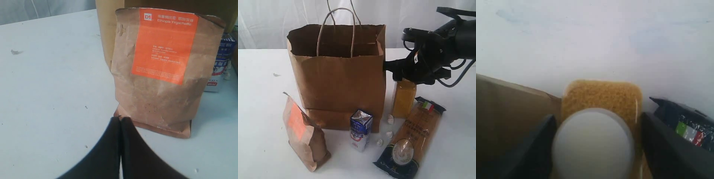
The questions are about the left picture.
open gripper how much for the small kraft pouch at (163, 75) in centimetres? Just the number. 11.8
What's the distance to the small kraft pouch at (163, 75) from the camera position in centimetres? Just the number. 22.3
